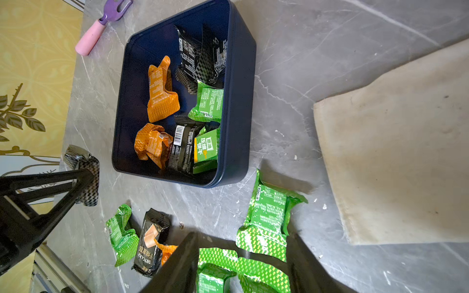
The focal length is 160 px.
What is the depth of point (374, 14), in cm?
16.0
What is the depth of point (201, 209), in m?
0.23
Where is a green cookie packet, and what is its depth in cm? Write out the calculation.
Position in the image: (262, 233)
Edges: (261, 253), (281, 187)
Size in pixels = √((281 - 261)² + (253 - 187)²) = 69 px
Actual size ≈ 7.3 cm
Depth = focal length × actual size / size in pixels = 160 × 7.3 / 69 = 16.9 cm
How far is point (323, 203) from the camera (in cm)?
16.4
